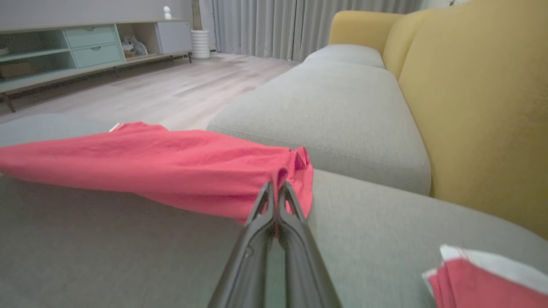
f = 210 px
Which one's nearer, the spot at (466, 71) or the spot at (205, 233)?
spot at (205, 233)
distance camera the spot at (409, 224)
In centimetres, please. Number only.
24.1
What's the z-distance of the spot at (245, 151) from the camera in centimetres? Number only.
20.4
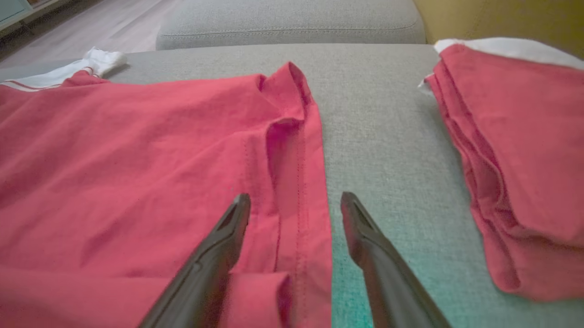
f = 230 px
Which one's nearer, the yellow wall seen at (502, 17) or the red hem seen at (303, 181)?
red hem
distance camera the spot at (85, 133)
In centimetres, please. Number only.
15.1
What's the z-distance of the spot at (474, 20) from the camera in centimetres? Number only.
32.9
